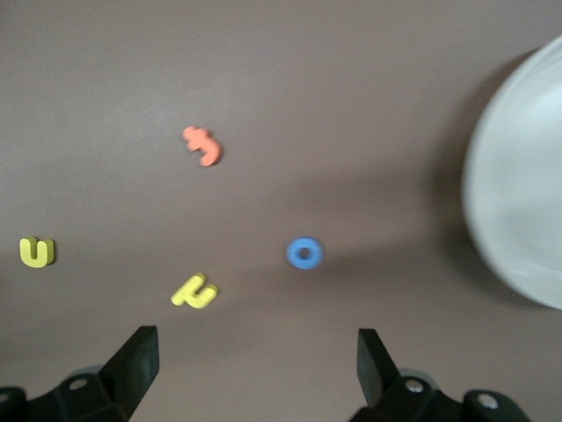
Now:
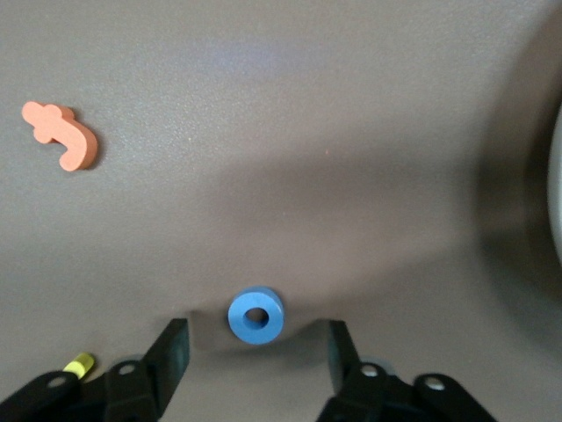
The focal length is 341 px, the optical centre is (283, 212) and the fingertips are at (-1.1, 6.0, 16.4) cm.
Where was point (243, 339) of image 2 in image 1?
[295, 265]
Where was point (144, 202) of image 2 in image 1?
[243, 186]
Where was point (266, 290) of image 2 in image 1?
[310, 239]
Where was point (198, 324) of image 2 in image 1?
[269, 256]
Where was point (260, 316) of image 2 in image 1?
[306, 252]
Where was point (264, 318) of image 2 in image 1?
[309, 253]
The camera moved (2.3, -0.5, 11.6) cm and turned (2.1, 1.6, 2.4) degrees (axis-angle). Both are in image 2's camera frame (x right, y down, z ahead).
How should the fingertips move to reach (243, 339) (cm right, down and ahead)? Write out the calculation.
Match in image 1: (295, 265)
Lens distortion: small
Corrected for the turn = (295, 265) rotated by (-2.1, -1.6, -2.4) degrees = (288, 277)
Disparity in y = 277 - 339 = -62 px
Pixels from centre = 277 - 212 = 65 px
Depth = (focal length * move down - pixels from centre * move ahead) / disparity = (341 * (-0.5) - 65 * 11.6) / (-62) = (-170.5 - 754) / (-62) = -924.5 / (-62) = 14.9 cm
Right of the camera = (x - centre x) * depth / focal length = (243 - 283) * 14.9 / 341 = -1.7 cm
Down from the camera = (y - centre y) * depth / focal length = (339 - 212) * 14.9 / 341 = 5.5 cm
Offset = (right, down, depth) - fingertips = (-1.7, 5.5, 14.9) - (-1.1, 6.0, 16.4) = (-0.6, -0.5, -1.5) cm
Between the fingers? yes
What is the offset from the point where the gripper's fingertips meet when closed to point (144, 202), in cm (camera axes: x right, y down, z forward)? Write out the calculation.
Match in image 1: (243, 186)
Lens distortion: small
Corrected for the turn = (243, 186) rotated by (-2.1, -1.6, -2.4) degrees = (233, 200)
Disparity in x = 233 - 144 = 89 px
Pixels from centre = 233 - 283 = -50 px
Depth = (focal length * move right - pixels from centre * move ahead) / disparity = (341 * 2.3 - (-50) * 11.6) / 89 = (784.3 - (-580)) / 89 = 1364.3 / 89 = 15.3 cm
Right of the camera = (x - centre x) * depth / focal length = (144 - 283) * 15.3 / 341 = -6.2 cm
Down from the camera = (y - centre y) * depth / focal length = (202 - 212) * 15.3 / 341 = -0.4 cm
Offset = (right, down, depth) - fingertips = (-6.2, -0.4, 15.3) - (-1.1, 6.0, 16.4) = (-5.1, -6.4, -1.1) cm
Between the fingers? no
